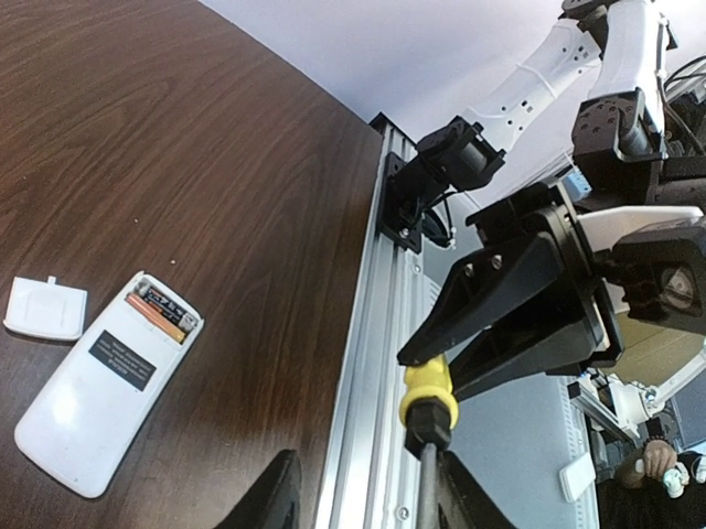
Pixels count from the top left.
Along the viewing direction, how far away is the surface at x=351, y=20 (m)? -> About 0.509 m from the camera.
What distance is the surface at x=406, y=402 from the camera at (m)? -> 0.118 m, roughly.
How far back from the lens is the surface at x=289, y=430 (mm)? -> About 235 mm.
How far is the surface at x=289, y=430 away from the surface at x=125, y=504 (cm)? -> Best guess: 12.0 cm.
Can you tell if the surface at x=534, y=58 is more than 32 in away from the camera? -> no
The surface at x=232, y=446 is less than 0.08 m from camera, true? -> no
